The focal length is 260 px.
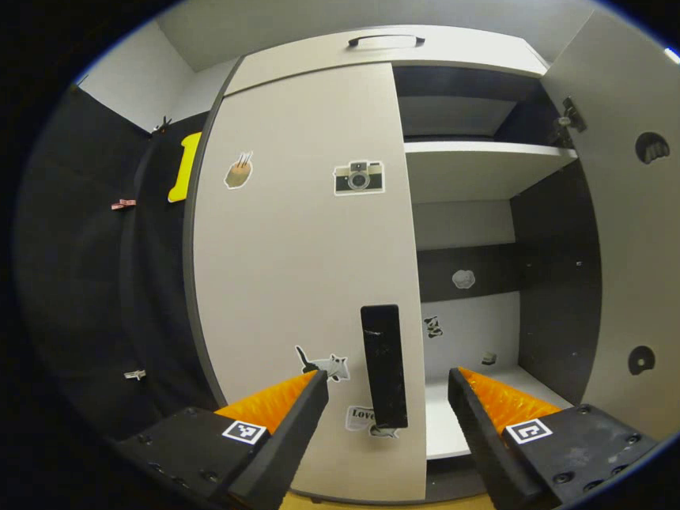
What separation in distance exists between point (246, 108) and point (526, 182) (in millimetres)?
464

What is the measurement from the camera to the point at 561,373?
25.7 centimetres

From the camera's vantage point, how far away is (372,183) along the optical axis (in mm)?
232

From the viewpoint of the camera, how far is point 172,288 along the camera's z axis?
71.0 cm

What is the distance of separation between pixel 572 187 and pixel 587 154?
0.232ft

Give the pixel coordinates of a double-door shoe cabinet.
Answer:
[323,52]

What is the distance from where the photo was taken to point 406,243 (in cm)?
22.2

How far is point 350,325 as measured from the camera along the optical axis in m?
0.229

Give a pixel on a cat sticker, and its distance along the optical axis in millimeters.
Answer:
(326, 364), 233 millimeters

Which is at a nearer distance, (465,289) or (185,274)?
(185,274)

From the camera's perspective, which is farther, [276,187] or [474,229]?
[474,229]

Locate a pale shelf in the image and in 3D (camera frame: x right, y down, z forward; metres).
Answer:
(485, 167), at (0.199, -0.142, 0.291)

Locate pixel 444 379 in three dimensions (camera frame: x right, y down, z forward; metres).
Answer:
(0.221, 0.321, 0.466)

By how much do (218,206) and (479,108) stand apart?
46.7cm

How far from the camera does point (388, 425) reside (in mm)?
184

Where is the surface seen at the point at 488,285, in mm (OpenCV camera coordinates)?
(315, 77, 472)

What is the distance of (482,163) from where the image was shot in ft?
0.913

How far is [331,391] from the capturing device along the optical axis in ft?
0.760

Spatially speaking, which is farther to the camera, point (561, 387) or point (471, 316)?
point (471, 316)

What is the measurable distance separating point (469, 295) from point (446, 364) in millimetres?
187
